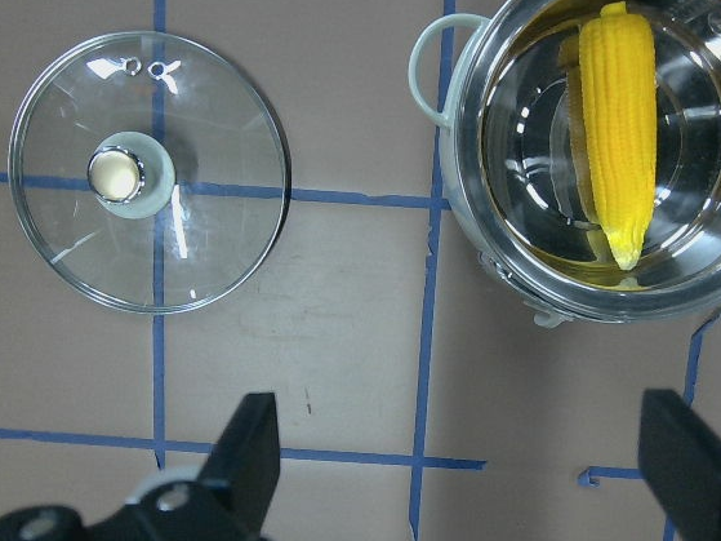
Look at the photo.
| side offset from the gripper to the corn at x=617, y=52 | 12.0 centimetres to the right |
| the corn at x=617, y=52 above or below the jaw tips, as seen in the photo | above |
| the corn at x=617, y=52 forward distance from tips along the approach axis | 28.4 centimetres |
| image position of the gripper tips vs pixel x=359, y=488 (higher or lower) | higher |
